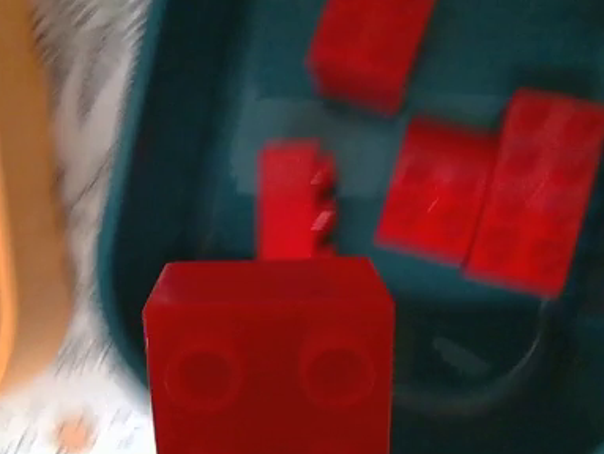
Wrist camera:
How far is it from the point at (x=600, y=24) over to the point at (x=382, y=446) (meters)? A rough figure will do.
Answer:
Looks like 0.21 m.
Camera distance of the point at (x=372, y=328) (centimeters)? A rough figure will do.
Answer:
7 cm, roughly.
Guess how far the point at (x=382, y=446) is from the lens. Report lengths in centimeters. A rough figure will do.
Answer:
Somewhere near 7 cm.
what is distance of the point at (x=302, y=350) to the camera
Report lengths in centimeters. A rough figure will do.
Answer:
I'd say 7 cm.
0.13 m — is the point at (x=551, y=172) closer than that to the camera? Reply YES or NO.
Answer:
NO.
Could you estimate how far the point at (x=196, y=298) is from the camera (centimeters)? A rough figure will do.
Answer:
That's 7 cm.
